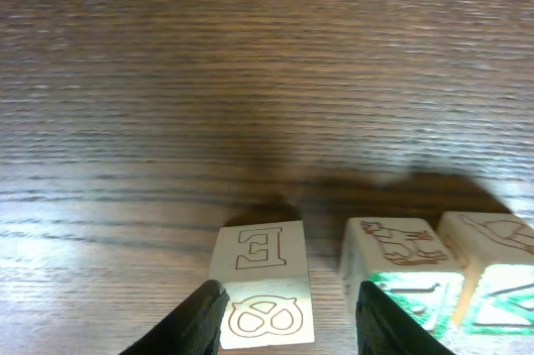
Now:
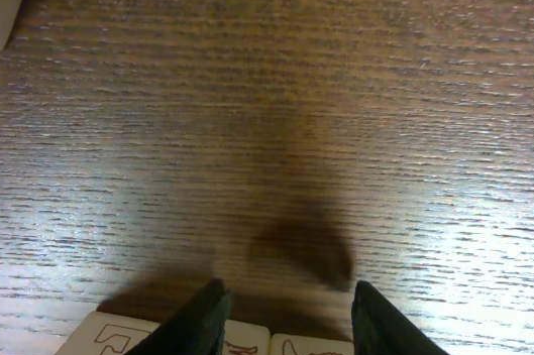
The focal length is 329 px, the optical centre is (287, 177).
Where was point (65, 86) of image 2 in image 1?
out of view
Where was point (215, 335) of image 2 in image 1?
on the gripper
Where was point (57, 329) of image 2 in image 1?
[73, 236]
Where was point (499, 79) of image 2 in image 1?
out of view
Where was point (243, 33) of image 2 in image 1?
out of view
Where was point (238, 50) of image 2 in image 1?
out of view
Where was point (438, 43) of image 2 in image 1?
out of view
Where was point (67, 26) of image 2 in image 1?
out of view
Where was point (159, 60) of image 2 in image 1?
out of view
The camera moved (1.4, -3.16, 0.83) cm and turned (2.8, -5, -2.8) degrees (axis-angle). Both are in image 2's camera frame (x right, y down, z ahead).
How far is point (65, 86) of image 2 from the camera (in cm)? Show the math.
Same point in image 1: out of view, so can't triangulate
Estimated depth: about 8.6 cm
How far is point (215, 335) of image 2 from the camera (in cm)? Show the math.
Same point in image 1: it moves with the camera, so can't triangulate
Estimated depth: about 8.4 cm
